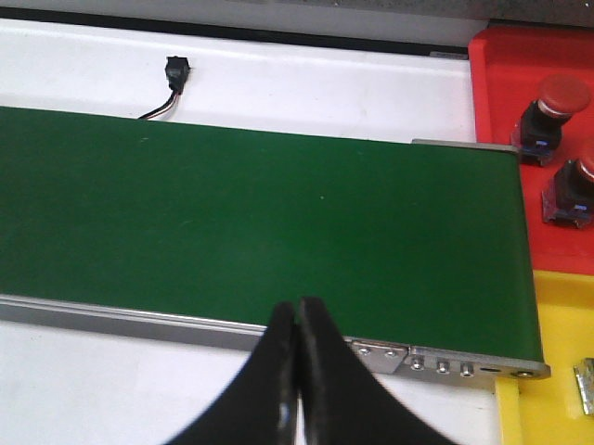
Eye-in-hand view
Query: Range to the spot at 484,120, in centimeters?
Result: 39.8
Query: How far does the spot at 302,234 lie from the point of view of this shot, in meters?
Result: 0.301
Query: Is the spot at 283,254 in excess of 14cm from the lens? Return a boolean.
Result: true
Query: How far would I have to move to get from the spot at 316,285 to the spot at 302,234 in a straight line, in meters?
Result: 0.037
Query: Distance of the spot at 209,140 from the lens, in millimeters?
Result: 338
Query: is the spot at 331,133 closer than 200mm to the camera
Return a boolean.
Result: false
